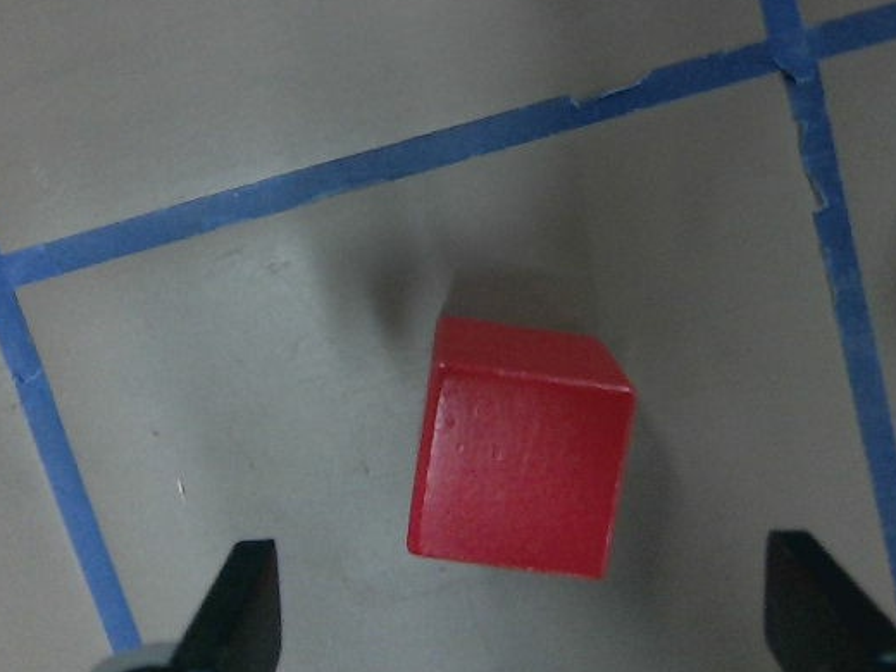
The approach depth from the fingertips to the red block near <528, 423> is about 2.8 cm.
